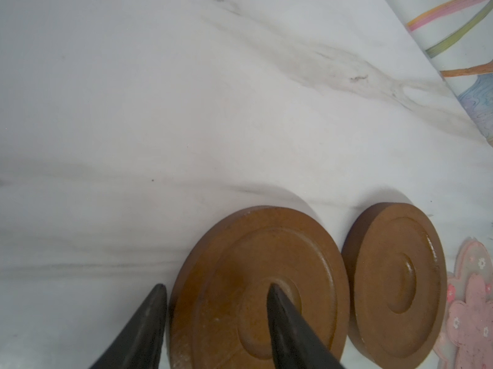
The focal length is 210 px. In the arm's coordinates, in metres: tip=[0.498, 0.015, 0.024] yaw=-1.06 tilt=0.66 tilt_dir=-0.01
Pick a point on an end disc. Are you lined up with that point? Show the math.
End disc: at (244, 255)
Spot straight below the gripper: (211, 295)
Offset right in the picture ≈ 0.018 m
Offset up in the picture ≈ 0.015 m
Picture right, in the arm's axes = (cos(yaw), sin(yaw)) = (cos(-1.06), sin(-1.06)) = (0.489, -0.872)
Picture up, in the arm's axes = (-sin(yaw), cos(yaw)) = (0.872, 0.489)
Move = offset right · picture right + offset up · picture up = 0.018 · (0.489, -0.872) + 0.015 · (0.872, 0.489) = (0.022, -0.008) m
Goal = tip + move = (0.498, 0.015) + (0.022, -0.008) = (0.520, 0.007) m
Length of the move = √(0.022² + (-0.008)²) = 0.023 m
Lined up (within 0.02 m)? 0.023 ≥ 0.02, so no
